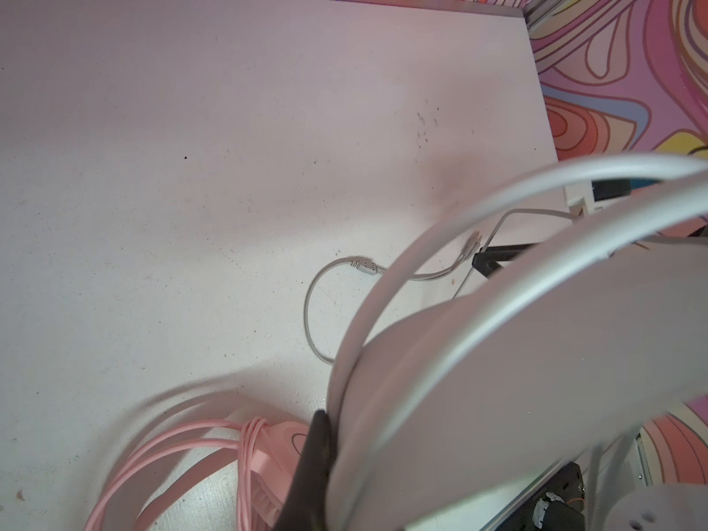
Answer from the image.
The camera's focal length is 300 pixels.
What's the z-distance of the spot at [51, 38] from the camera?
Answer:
approx. 24.5 centimeters
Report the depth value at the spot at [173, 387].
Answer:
approx. 27.4 centimeters
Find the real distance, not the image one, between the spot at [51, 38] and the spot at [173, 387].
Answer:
approx. 31.8 centimeters
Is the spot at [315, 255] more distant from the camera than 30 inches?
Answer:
nope
